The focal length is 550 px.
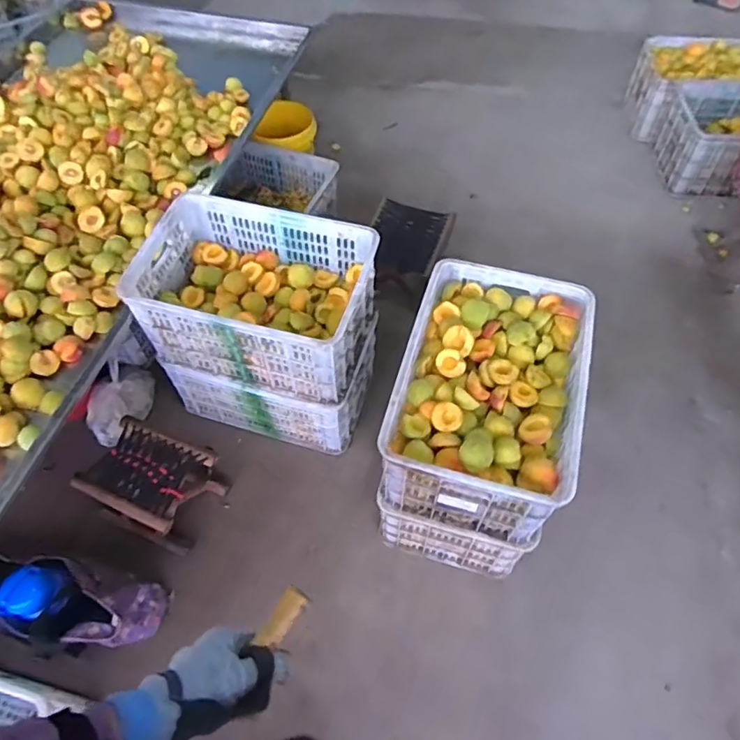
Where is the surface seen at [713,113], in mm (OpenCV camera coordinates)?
(1425, -1063, 2278)

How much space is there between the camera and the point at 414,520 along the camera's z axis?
49.79 inches

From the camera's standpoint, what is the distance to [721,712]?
1225mm

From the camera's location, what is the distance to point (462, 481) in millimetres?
1012

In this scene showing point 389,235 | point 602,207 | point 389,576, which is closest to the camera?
point 389,576

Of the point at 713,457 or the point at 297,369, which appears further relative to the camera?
the point at 713,457

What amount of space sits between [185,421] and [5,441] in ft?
1.757

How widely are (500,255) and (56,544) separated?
1.772 metres

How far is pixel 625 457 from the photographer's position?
1468 millimetres

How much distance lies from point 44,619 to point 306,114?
175.6 cm

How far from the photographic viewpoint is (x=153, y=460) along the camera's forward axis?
1.371 meters

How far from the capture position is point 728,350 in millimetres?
1838

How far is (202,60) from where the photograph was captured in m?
2.056

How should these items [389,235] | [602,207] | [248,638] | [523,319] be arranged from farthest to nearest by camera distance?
1. [602,207]
2. [389,235]
3. [523,319]
4. [248,638]

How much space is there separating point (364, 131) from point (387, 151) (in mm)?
137

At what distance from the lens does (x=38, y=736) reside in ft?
1.283

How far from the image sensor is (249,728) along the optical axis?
1192 mm

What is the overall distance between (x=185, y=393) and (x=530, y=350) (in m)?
0.956

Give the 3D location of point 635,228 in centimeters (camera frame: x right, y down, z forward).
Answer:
(104.8, -55.8, 216.9)

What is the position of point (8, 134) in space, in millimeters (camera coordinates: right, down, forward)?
(-1053, -687, 1602)

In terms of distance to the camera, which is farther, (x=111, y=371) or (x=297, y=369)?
(x=111, y=371)

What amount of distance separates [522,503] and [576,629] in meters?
0.529

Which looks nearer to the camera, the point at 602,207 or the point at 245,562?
the point at 245,562
